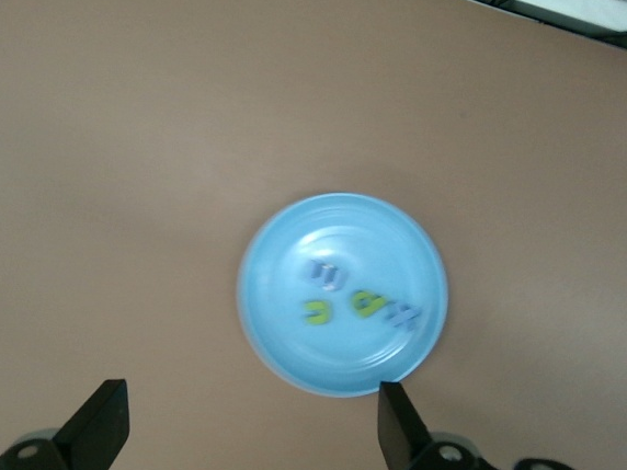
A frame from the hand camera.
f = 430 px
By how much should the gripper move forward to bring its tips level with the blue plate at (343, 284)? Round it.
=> 27 cm
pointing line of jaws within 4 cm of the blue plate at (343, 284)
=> no
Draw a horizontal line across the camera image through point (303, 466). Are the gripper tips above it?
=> yes
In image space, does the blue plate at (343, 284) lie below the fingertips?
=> no
